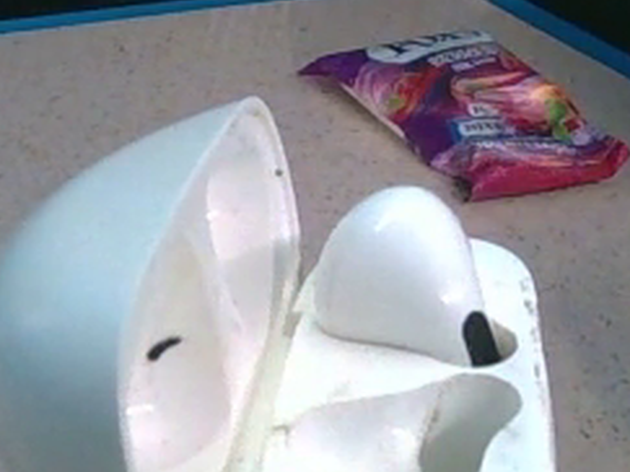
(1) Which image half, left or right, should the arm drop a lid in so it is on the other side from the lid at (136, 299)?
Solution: right
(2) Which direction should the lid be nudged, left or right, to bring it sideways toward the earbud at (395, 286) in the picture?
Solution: right
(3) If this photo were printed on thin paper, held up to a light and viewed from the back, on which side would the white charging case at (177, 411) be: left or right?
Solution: right
